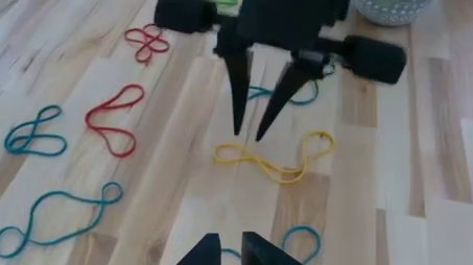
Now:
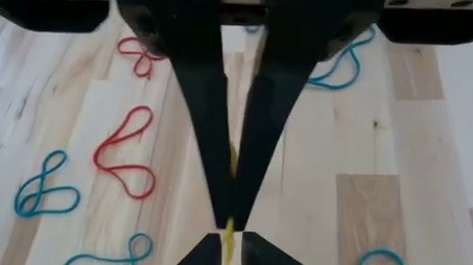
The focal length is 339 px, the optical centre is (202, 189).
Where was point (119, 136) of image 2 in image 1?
[112, 104]
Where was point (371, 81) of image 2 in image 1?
[325, 104]
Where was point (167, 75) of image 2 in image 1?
[163, 65]
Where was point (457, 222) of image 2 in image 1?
[366, 217]
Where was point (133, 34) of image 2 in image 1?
[140, 27]
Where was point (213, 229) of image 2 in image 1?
[175, 190]
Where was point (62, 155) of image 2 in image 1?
[57, 110]
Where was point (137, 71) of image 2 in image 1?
[138, 57]
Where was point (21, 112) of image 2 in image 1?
[26, 68]
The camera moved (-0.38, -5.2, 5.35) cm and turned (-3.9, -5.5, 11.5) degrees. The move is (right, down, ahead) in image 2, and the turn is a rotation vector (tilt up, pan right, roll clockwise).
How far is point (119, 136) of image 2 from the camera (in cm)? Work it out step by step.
In image 1: (112, 104)
Lens distortion: small
With the camera's turn undone = (112, 104) rotated by (3.9, 5.5, -11.5) degrees = (127, 98)
Parallax in y = 98 - 136 = -38 px
Pixels from centre = 98 - 189 = -91 px
Depth = (focal length × move down - pixels from centre × move ahead) / parallax = (339 × (-5.2) - (-91) × 5.35) / (-38) = (-1762.8 - (-486.85)) / (-38) = -1275.95 / (-38) = 33.6 cm
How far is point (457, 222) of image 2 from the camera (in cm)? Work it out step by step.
In image 1: (366, 217)
Lens distortion: small
With the camera's turn undone = (366, 217) rotated by (3.9, 5.5, -11.5) degrees = (408, 156)
Parallax in y = 156 - 222 = -66 px
Pixels from centre = 156 - 189 = -33 px
Depth = (focal length × move down - pixels from centre × move ahead) / parallax = (339 × (-5.2) - (-33) × 5.35) / (-66) = (-1762.8 - (-176.55)) / (-66) = -1586.25 / (-66) = 24.0 cm
